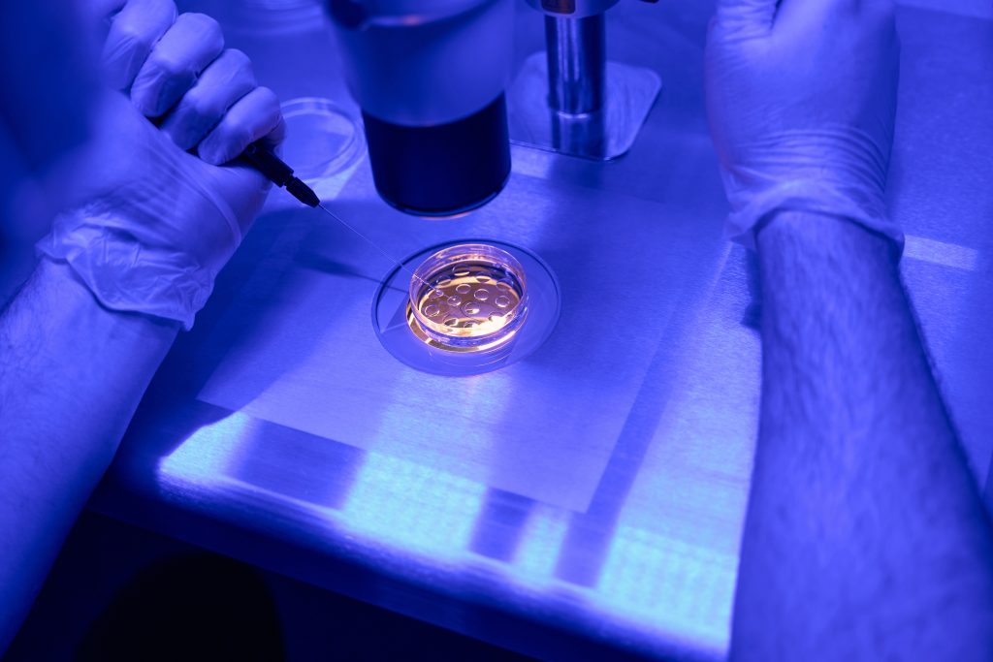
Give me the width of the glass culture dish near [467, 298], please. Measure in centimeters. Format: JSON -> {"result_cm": 6.0}
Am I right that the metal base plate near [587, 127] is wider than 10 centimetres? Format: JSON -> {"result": false}
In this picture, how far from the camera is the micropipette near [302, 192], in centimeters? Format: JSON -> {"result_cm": 66.0}
